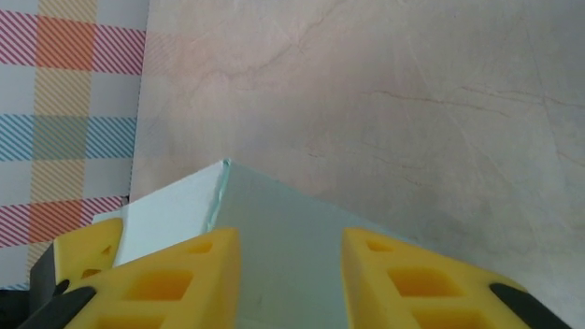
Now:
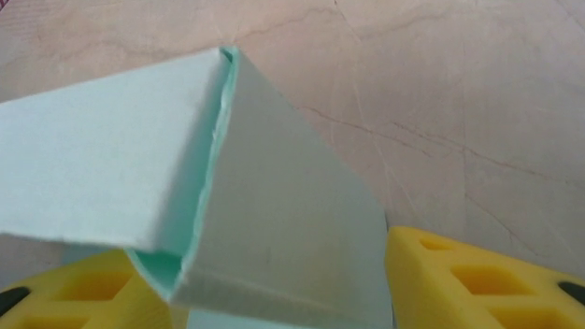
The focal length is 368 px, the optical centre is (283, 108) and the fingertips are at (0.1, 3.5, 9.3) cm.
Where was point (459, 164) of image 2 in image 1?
[542, 118]
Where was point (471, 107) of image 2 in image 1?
[541, 48]
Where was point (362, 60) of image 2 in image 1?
[412, 25]
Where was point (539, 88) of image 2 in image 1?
out of view
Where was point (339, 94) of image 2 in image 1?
[402, 69]
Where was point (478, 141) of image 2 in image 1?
[559, 87]
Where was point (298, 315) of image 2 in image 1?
out of view
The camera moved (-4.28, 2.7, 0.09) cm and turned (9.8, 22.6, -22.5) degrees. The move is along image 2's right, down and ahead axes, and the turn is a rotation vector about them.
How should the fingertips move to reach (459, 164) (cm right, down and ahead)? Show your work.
Same point in image 1: (542, 118)
Lens distortion: small
With the camera's turn undone = (542, 118) rotated by (-9.8, -22.6, 22.5) degrees = (342, 235)
Shift in x = 342 - 459 = -117 px
Pixels from centre = 342 - 283 = 59 px
Depth = (focal length * move right - pixels from centre * move ahead) / shift = (368 * (-4.28) - 59 * 0.09) / (-117) = (-1575.04 - 5.31) / (-117) = -1580.35 / (-117) = 13.5 cm
Right of the camera = (x - centre x) * depth / focal length = (459 - 283) * 13.5 / 368 = 6.5 cm
Down from the camera = (y - centre y) * depth / focal length = (164 - 108) * 13.5 / 368 = 2.1 cm
Offset = (right, down, depth) - fingertips = (6.5, 2.1, 13.5) - (0.1, 3.5, 9.3) = (6.4, -1.4, 4.2) cm
Between the fingers? no
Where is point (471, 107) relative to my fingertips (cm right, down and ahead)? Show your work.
Same point in image 1: (541, 48)
Lens distortion: small
With the camera's turn undone = (541, 48) rotated by (-9.8, -22.6, 22.5) degrees = (359, 176)
Shift in x = 359 - 471 = -112 px
Pixels from centre = 359 - 283 = 76 px
Depth = (focal length * move right - pixels from centre * move ahead) / shift = (368 * (-4.28) - 76 * 0.09) / (-112) = (-1575.04 - 6.84) / (-112) = -1581.88 / (-112) = 14.1 cm
Right of the camera = (x - centre x) * depth / focal length = (471 - 283) * 14.1 / 368 = 7.2 cm
Down from the camera = (y - centre y) * depth / focal length = (107 - 108) * 14.1 / 368 = 0.0 cm
Offset = (right, down, depth) - fingertips = (7.2, 0.0, 14.1) - (0.1, 3.5, 9.3) = (7.1, -3.5, 4.8) cm
Between the fingers? no
